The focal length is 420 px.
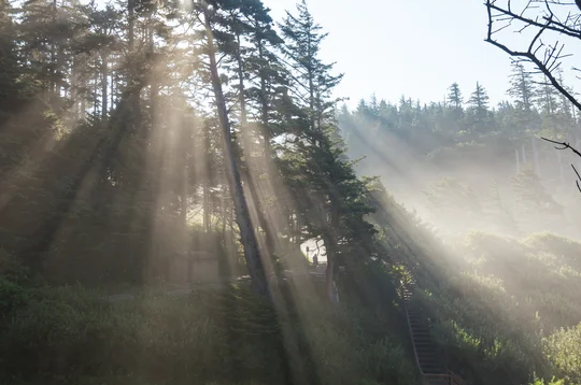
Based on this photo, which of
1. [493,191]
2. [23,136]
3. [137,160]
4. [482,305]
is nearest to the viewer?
[23,136]

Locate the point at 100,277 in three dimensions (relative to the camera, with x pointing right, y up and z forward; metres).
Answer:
(-8.73, -3.93, 18.92)

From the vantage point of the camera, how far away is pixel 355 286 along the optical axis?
27.3 meters

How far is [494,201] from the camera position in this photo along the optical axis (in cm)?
6407

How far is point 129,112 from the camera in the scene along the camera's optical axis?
908 inches

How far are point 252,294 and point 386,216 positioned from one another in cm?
2416

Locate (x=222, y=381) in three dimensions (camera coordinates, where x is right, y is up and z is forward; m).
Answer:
(-2.29, -6.31, 13.89)

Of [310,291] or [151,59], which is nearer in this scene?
[151,59]

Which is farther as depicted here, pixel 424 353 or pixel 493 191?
pixel 493 191

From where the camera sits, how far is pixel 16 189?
1670 cm

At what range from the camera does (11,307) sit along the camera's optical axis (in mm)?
12619

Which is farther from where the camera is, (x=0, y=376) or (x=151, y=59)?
(x=151, y=59)

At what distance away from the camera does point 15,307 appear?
12630 millimetres

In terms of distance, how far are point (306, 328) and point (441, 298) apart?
46.6 ft

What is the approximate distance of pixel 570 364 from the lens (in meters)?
21.0

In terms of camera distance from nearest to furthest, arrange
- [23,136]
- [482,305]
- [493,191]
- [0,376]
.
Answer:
1. [0,376]
2. [23,136]
3. [482,305]
4. [493,191]

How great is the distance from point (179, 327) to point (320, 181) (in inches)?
494

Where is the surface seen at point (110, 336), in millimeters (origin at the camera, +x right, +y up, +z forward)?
(-5648, -4499, 12910)

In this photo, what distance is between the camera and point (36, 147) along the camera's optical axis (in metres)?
19.2

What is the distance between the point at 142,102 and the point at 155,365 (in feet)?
60.0

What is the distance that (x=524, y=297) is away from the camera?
32710mm

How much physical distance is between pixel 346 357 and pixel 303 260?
41.7ft

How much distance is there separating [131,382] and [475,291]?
1031 inches
